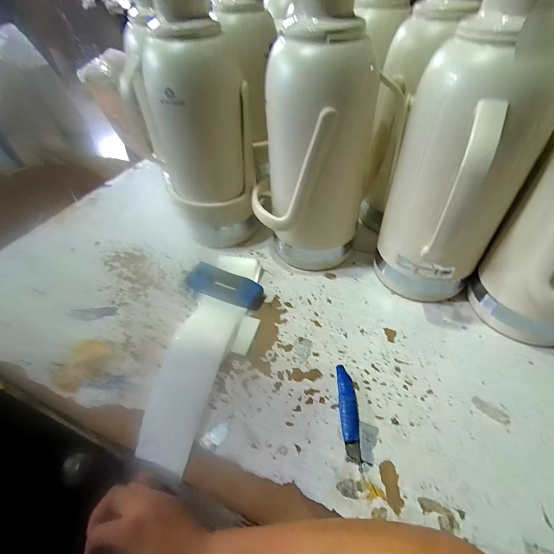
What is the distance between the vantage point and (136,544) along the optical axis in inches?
11.29

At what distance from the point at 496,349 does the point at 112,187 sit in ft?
2.930

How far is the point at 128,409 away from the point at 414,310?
45.4 cm

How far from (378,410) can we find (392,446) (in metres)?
0.043

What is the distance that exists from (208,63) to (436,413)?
1.801 ft

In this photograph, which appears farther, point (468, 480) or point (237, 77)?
point (237, 77)

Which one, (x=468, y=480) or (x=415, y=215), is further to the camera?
(x=415, y=215)

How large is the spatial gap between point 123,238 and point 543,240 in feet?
2.350

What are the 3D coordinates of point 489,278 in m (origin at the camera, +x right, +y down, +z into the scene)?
(0.311, 0.002, 0.447)

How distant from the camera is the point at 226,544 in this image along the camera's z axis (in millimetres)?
283

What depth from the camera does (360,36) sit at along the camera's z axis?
0.368 m

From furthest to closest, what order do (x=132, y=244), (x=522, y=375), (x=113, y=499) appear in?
(x=132, y=244), (x=522, y=375), (x=113, y=499)

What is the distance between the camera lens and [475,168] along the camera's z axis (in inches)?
12.02

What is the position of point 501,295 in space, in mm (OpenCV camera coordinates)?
(319, 26, 435)

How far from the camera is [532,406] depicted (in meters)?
0.385

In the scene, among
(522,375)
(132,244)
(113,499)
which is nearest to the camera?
(113,499)

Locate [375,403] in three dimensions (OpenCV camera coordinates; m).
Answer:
(0.129, 0.166, 0.401)

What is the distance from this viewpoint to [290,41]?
1.230 feet

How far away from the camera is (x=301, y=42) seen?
0.375m

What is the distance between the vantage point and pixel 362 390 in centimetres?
41.3

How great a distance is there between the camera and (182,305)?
534mm

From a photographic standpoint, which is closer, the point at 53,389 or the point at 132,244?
the point at 53,389

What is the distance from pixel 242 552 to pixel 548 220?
0.467 metres
